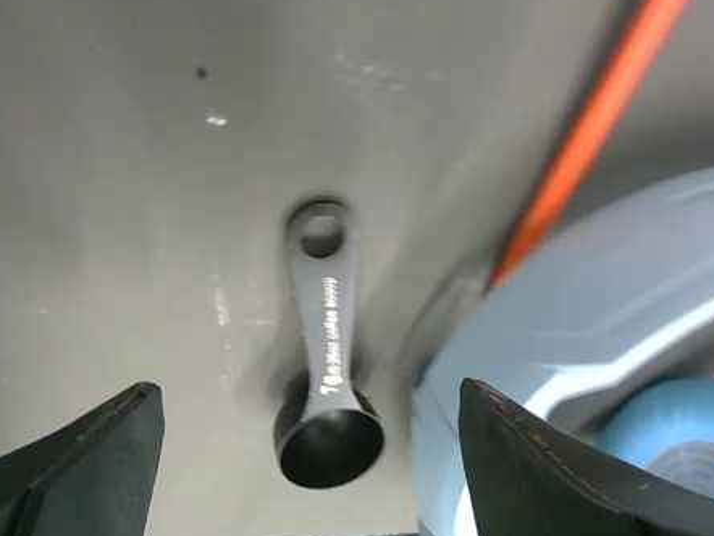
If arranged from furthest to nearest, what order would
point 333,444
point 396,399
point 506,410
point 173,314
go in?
point 396,399, point 333,444, point 173,314, point 506,410

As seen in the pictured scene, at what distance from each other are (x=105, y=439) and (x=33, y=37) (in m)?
0.08

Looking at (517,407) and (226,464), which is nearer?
(517,407)

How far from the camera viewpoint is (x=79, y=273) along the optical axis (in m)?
0.16

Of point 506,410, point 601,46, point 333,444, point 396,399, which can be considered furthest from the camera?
point 396,399

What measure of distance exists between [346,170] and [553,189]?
0.06 m

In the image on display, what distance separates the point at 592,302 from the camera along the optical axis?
0.17 meters

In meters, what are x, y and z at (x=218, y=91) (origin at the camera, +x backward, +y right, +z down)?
(-0.138, -0.030, -0.038)

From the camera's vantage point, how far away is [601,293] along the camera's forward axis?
0.547 ft

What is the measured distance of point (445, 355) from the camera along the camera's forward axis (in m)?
0.20

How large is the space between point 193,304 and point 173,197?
0.04 m

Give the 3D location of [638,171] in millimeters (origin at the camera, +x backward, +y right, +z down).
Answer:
(-193, 82, -28)

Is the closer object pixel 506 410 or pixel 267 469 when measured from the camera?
pixel 506 410

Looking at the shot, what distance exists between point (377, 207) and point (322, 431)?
0.09 meters

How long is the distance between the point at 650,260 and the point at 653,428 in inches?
5.66

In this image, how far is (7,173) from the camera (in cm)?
13.6

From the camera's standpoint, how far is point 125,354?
7.29 inches

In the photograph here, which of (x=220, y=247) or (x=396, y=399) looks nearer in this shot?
(x=220, y=247)

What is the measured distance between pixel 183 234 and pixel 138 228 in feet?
0.04

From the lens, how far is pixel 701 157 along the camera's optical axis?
197mm

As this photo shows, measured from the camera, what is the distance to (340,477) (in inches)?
8.60

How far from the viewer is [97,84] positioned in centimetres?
12.9

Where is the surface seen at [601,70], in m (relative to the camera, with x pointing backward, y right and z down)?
(-0.164, 0.060, -0.048)
